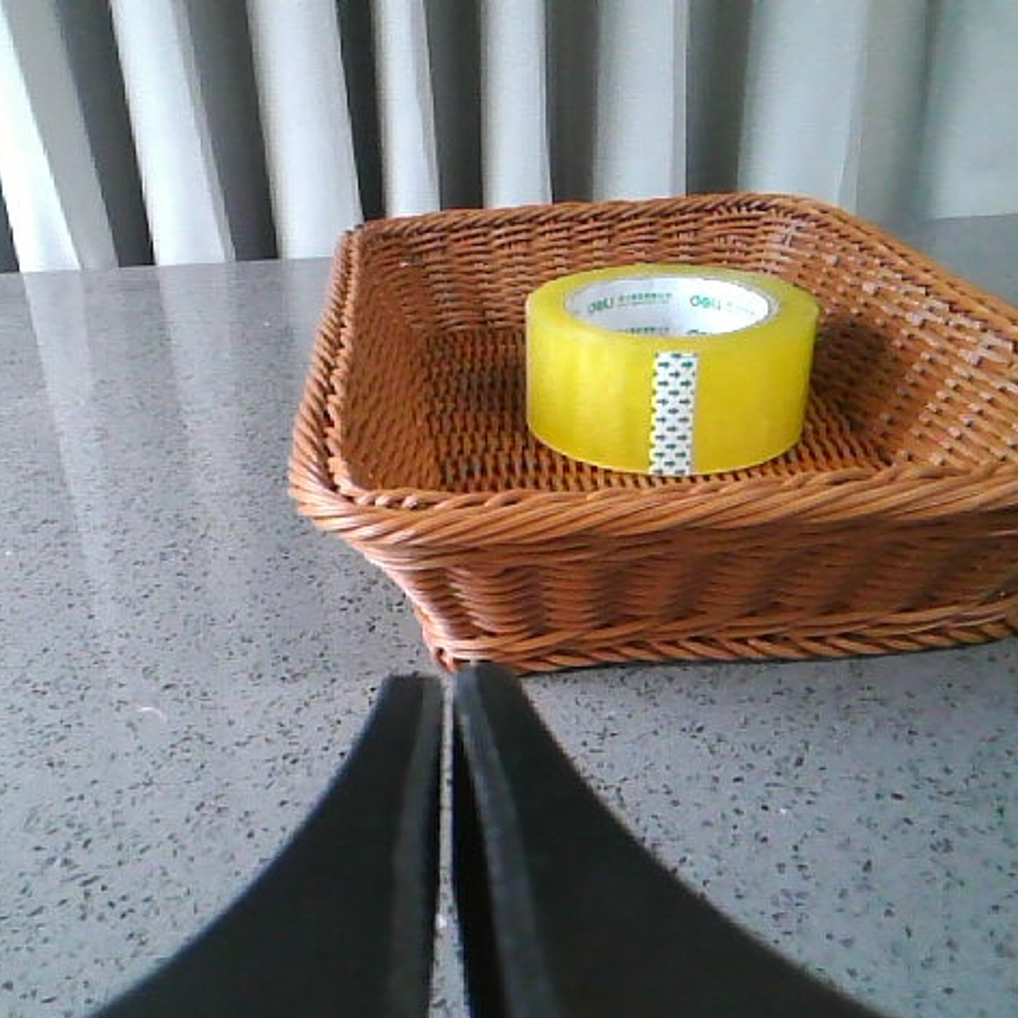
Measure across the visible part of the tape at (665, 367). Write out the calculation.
True size ≈ 10.4 cm
Edge pixels: (527, 370), (807, 370)
Size in the image = 807 - 527 = 280 px
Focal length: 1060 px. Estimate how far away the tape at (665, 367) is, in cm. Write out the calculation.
Depth = focal length * true size / size in the image = 1060 * 10.4 / 280 = 39.4 cm
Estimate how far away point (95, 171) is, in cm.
73.2
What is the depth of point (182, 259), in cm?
74.8
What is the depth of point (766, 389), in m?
0.380
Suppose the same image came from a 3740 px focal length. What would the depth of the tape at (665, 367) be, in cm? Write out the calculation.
Depth = focal length * true size / size in the image = 3740 * 10.4 / 280 = 138.9 cm
